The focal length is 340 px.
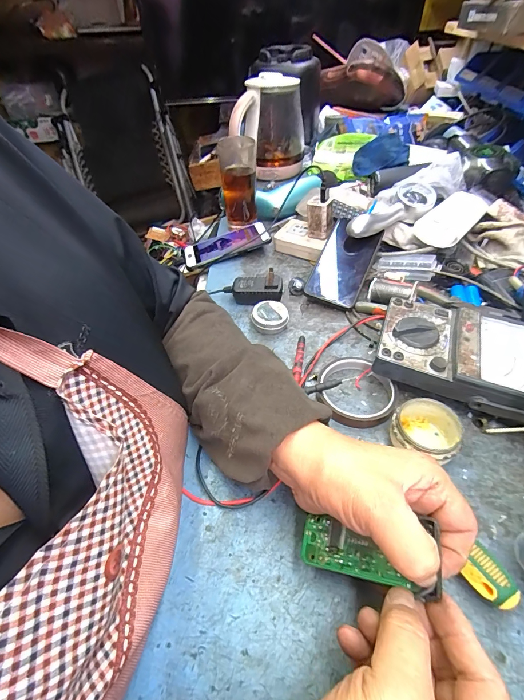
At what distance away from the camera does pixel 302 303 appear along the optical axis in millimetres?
515

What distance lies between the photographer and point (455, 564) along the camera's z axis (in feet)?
0.71

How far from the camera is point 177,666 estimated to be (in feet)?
0.79

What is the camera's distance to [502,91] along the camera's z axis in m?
0.79

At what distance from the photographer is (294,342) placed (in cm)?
46.3

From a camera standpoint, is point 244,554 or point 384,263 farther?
point 384,263

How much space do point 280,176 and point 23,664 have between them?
35.14 inches

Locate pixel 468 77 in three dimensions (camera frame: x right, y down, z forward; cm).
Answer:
(54.4, -71.8, 90.6)

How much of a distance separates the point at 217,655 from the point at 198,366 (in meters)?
0.22

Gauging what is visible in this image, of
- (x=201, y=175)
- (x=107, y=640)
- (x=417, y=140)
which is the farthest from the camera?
(x=201, y=175)

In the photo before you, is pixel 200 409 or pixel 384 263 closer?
pixel 200 409

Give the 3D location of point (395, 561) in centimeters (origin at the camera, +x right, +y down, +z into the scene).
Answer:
(7.6, 12.1, 19.6)

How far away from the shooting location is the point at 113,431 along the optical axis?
0.19 meters

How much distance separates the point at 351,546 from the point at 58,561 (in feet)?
0.61

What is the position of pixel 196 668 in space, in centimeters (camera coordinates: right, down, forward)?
(-4.6, 22.2, 23.9)

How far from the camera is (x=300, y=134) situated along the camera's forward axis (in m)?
0.84

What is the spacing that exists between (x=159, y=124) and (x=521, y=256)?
1.85 meters

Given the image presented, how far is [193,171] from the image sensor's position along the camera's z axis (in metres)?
1.35

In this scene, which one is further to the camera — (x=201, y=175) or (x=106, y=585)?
(x=201, y=175)

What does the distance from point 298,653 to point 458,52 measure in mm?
1443

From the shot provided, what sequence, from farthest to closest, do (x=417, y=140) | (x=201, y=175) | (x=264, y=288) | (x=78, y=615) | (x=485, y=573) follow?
(x=201, y=175)
(x=417, y=140)
(x=264, y=288)
(x=485, y=573)
(x=78, y=615)

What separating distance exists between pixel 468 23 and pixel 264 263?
0.70 metres

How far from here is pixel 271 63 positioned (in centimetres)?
85.9
